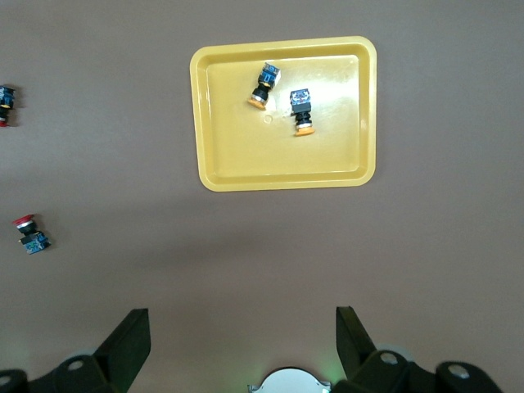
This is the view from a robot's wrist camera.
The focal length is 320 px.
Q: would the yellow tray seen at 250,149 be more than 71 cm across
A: no
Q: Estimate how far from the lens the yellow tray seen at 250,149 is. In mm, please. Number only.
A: 620
